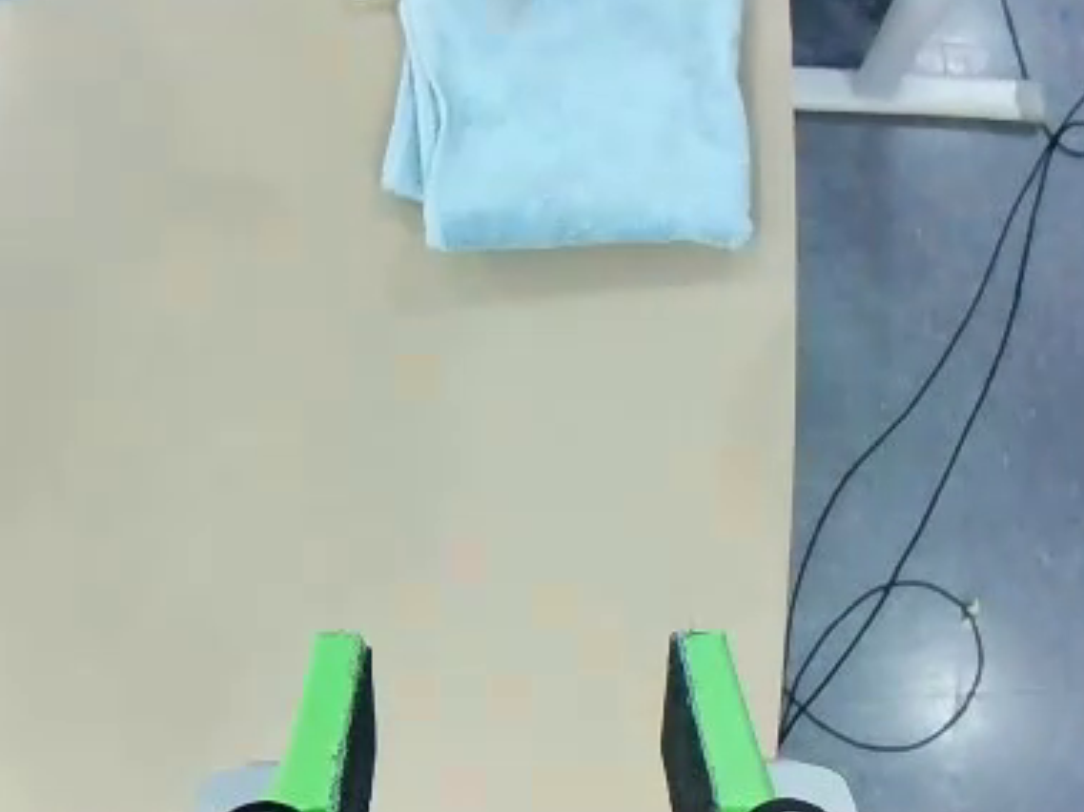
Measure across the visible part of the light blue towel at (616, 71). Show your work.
Physical span ≈ 16.2 cm
Edge pixels: (404, 71), (736, 71)
Span in the image = 736 - 404 = 332 px
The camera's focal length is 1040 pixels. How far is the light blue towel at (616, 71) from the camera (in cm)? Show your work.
Distance from the camera = focal length * physical span / span in the image = 1040 * 16.2 / 332 = 50.7 cm
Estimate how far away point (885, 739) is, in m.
1.29
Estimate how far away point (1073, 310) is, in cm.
127.4
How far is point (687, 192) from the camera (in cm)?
46.2
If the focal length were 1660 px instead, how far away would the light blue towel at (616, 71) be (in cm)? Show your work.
Distance from the camera = focal length * physical span / span in the image = 1660 * 16.2 / 332 = 81.0 cm
